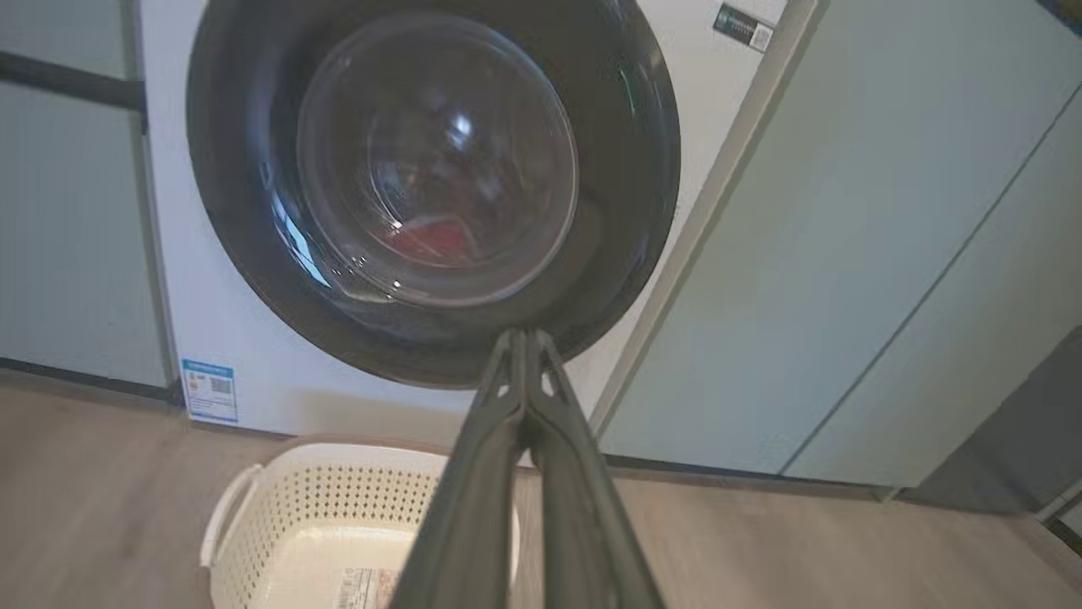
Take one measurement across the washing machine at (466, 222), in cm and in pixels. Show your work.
Real size ~ 66.1 cm
Edges: (154, 222), (706, 222)
Apparent size = 706 - 154 = 552 px
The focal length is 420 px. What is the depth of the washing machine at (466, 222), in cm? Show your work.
Distance from the camera = focal length * real size / apparent size = 420 * 66.1 / 552 = 50.3 cm
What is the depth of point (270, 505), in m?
0.50
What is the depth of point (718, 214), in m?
0.52
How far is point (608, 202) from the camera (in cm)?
47.2
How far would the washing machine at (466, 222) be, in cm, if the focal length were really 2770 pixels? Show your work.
Distance from the camera = focal length * real size / apparent size = 2770 * 66.1 / 552 = 331.7 cm
